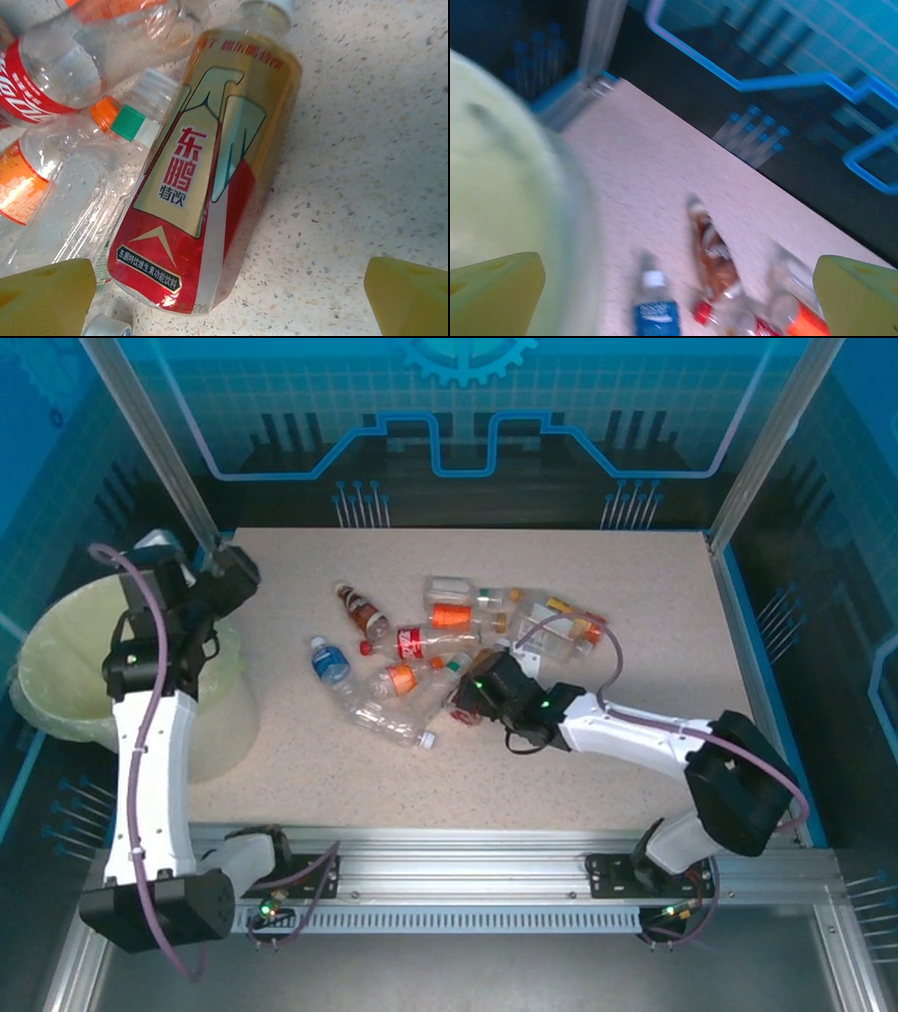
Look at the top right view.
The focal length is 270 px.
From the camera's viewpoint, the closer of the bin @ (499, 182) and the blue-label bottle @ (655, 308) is the bin.
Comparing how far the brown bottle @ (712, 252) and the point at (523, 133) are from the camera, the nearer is the point at (523, 133).
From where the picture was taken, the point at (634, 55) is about 57 cm away.
